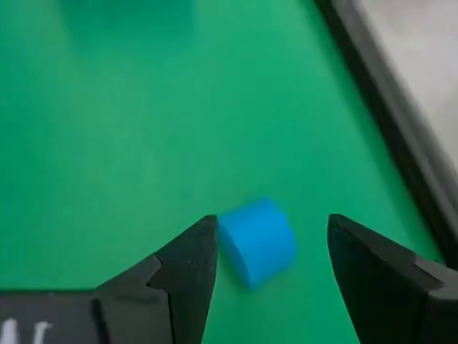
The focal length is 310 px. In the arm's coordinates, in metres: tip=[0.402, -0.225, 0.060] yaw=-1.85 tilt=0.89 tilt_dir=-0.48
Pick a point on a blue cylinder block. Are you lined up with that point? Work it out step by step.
Blue cylinder block: pixel (258, 242)
Spot straight below the gripper: (243, 253)
Error right in the picture: about 0.007 m
Error up in the picture: about 0.006 m
Picture right, in the arm's axes = (cos(yaw), sin(yaw)) = (cos(-1.85), sin(-1.85)) = (-0.276, -0.961)
Picture up, in the arm's axes = (-sin(yaw), cos(yaw)) = (0.961, -0.276)
Move = error right * picture right + error up * picture up = 0.007 * (-0.276, -0.961) + 0.006 * (0.961, -0.276) = (0.004, -0.008) m
New position = tip + move = (0.402, -0.225) + (0.004, -0.008) = (0.406, -0.233) m
Distance to move = sqrt(0.004^2 + (-0.008)^2) = 0.009 m
Lined up (within 0.02 m)? 0.009 < 0.02, so yes
